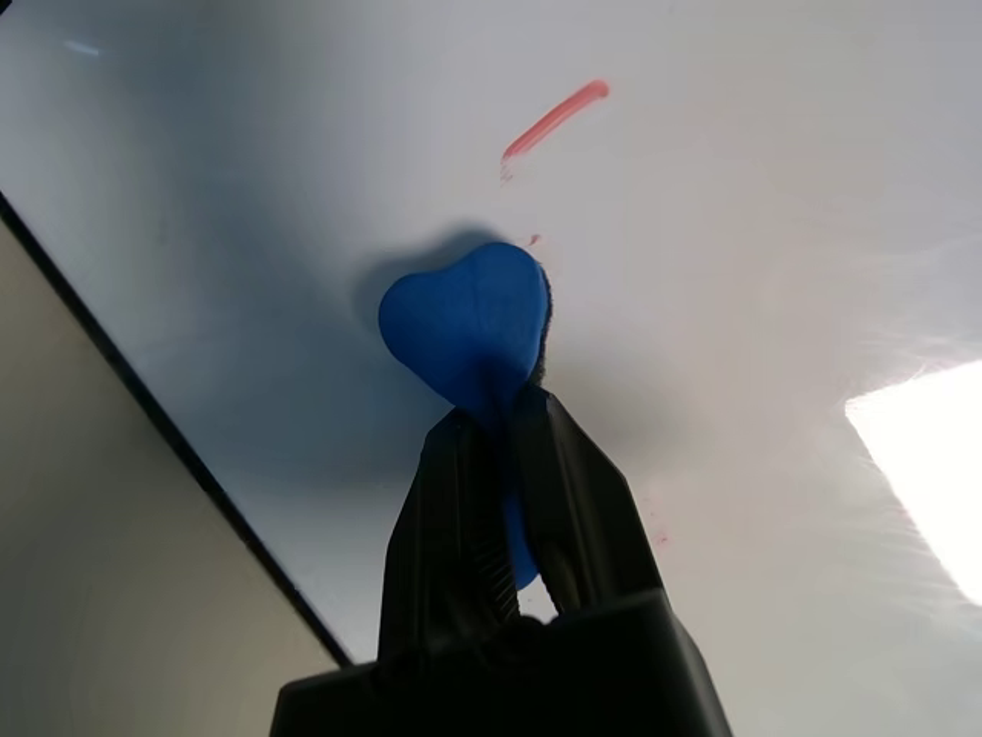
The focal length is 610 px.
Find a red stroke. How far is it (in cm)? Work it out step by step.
Location: (551, 120)
Edges: (503, 155), (606, 82)
Size in the image = sqrt((606 - 503)**2 + (155 - 82)**2) = 126 px
Actual size ~ 2.6 cm
Distance = focal length * actual size / size in the image = 610 * 2.6 / 126 = 12.6 cm
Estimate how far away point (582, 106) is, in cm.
13.0
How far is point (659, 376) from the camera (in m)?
0.147
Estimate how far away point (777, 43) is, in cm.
12.1
